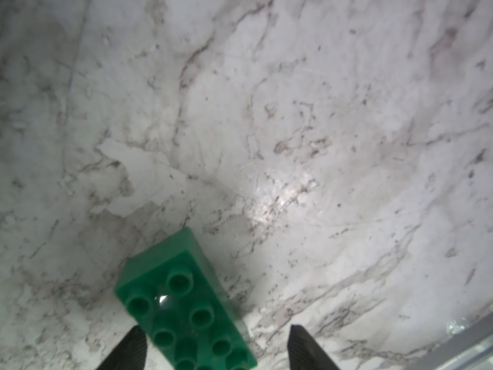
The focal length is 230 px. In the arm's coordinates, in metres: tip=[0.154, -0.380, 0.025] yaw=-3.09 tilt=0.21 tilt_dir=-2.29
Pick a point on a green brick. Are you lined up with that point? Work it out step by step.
Green brick: at (194, 326)
Spot straight below the gripper: (214, 336)
Error right in the image ~ -0.008 m
Error up in the image ~ 0.016 m
Image right, in the arm's axes = (cos(yaw), sin(yaw)) = (cos(-3.09), sin(-3.09)) = (-0.999, -0.052)
Image up, in the arm's axes = (-sin(yaw), cos(yaw)) = (0.052, -0.999)
Move = error right * image right + error up * image up = -0.008 * (-0.999, -0.052) + 0.016 * (0.052, -0.999) = (0.009, -0.016) m
New position = tip + move = (0.154, -0.380) + (0.009, -0.016) = (0.163, -0.396) m
Distance to move = sqrt(0.009**2 + (-0.016)**2) = 0.018 m
Lined up (within 0.02 m)? 0.018 < 0.02, so yes
